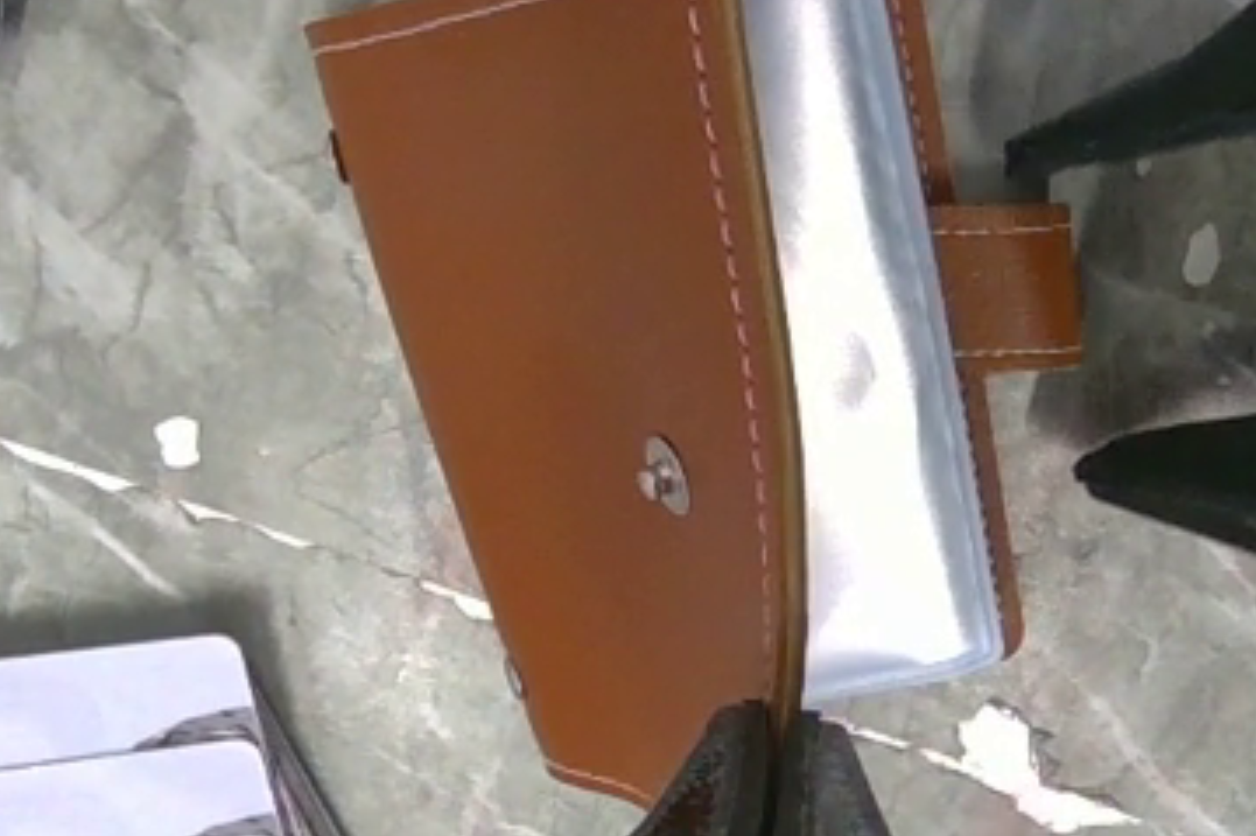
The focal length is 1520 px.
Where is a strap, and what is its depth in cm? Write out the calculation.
Pixel: (1005, 246)
Edge pixels: (999, 204), (1019, 367)
Apparent size = sqrt((1019 - 999)**2 + (367 - 204)**2) = 164 px
Actual size ~ 2.2 cm
Distance = focal length * actual size / apparent size = 1520 * 2.2 / 164 = 20.4 cm
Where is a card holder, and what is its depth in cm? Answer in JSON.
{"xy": [533, 89], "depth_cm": 15.1}
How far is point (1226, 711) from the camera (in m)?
0.24
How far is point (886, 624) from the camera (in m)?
0.19
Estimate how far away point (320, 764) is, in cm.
22.3
